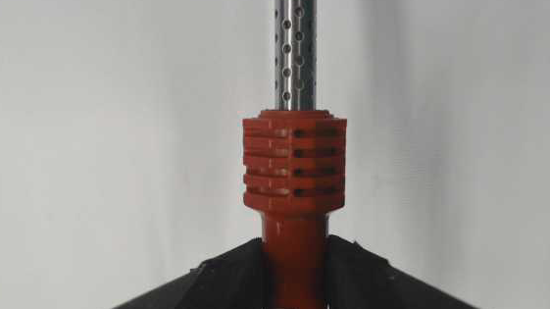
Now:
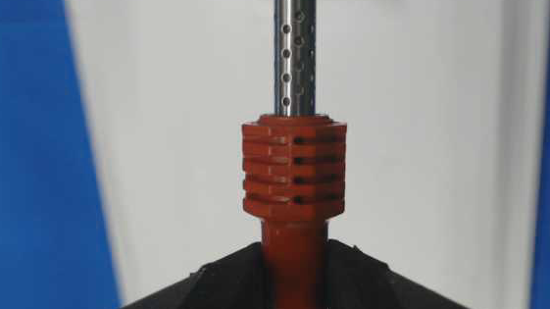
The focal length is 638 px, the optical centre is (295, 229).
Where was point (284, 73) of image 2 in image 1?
moved
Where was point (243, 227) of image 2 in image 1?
[161, 270]
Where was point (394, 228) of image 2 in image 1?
hidden
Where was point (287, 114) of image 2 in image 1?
moved
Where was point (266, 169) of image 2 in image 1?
moved
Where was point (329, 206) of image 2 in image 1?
moved
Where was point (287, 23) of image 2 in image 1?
moved
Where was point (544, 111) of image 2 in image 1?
out of view
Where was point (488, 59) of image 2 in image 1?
[535, 43]
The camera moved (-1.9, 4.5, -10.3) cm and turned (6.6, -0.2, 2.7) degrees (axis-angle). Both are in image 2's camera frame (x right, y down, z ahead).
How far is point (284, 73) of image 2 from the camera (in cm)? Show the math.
In image 1: it moved, so can't triangulate
Depth by eye ≈ 14.6 cm
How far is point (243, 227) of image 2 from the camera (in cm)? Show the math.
In image 1: (161, 270)
Lens distortion: small
Corrected for the turn = (161, 270) rotated by (-6.6, 0.2, -2.7) degrees = (165, 351)
Disparity in y = 351 - 227 = 124 px
Pixels from centre = 351 - 229 = 122 px
Depth = (focal length × move down - pixels from centre × move ahead) / disparity = (638 × 4.5 - 122 × (-10.3)) / 124 = (2871 - (-1256.6)) / 124 = 4127.6 / 124 = 33.3 cm
